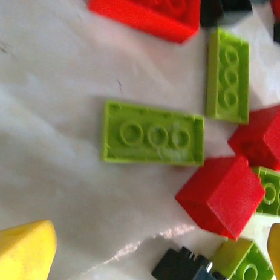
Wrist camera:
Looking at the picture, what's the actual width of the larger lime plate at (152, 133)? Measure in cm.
3.1 centimetres

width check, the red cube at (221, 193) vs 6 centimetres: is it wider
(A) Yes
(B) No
(B) No

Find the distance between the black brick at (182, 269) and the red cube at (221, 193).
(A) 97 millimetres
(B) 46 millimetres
(B) 46 millimetres

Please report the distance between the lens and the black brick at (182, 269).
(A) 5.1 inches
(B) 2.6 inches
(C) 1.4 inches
(A) 5.1 inches

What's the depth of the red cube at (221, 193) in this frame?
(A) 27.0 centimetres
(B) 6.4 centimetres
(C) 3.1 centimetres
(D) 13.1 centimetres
(D) 13.1 centimetres

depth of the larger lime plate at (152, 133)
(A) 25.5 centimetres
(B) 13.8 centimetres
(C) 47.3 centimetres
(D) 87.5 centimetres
(B) 13.8 centimetres

